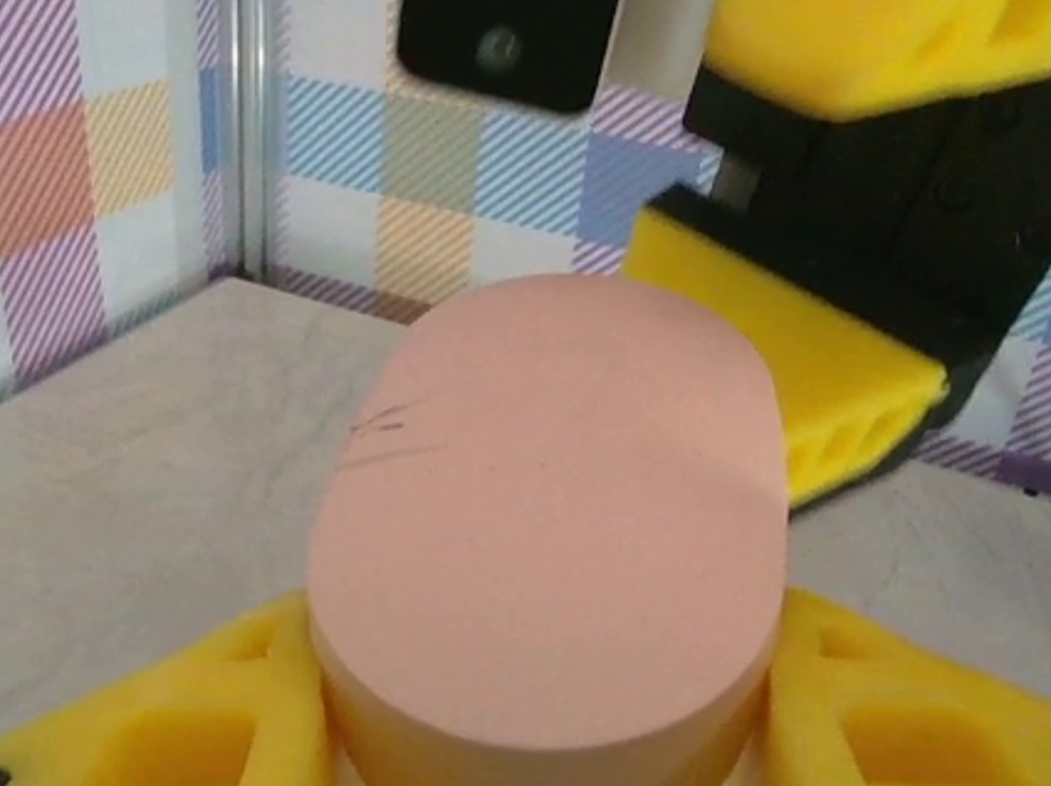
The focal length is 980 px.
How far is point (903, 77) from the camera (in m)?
0.09
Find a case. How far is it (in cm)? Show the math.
Pixel: (555, 542)
Edge pixels: (307, 574), (785, 574)
Apparent span = 785 − 307 = 478 px
Actual span ≈ 3.6 cm
Distance from the camera = focal length × actual span ÷ apparent span = 980 × 3.6 ÷ 478 = 7.4 cm
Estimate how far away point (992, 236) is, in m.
0.16
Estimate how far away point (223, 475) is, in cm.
57.0
